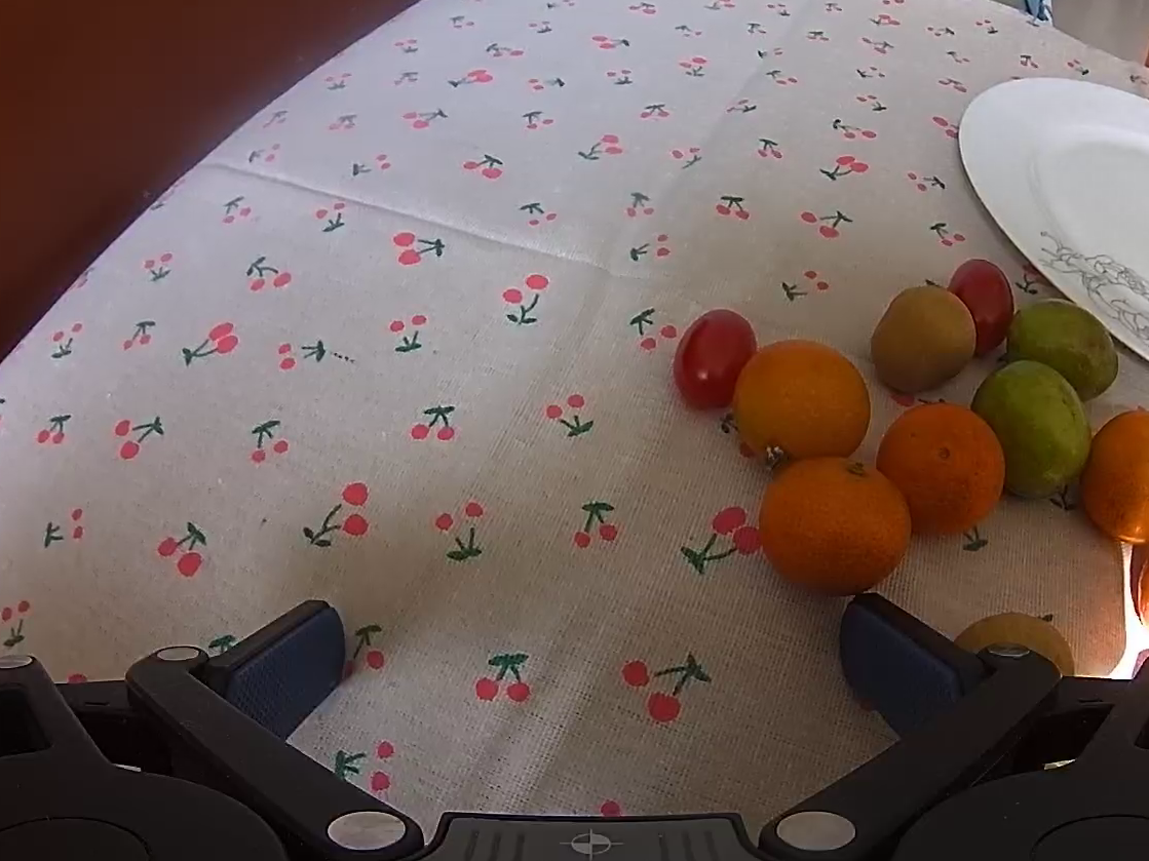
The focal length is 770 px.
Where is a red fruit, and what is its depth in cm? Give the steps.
Location: (709, 358)
Edges: (688, 406), (733, 312)
Span in pixels = sqrt((733 - 688)^2 + (406 - 312)^2) = 104 px
Actual span: about 2.5 cm
Distance = focal length * actual span / span in pixels = 770 * 2.5 / 104 = 18.5 cm
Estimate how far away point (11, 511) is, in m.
0.17
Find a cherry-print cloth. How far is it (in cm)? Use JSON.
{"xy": [373, 367], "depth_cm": 19.6}
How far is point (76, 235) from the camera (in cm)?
23.7
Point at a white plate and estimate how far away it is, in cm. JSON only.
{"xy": [1137, 210], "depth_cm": 23.4}
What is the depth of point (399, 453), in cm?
18.0
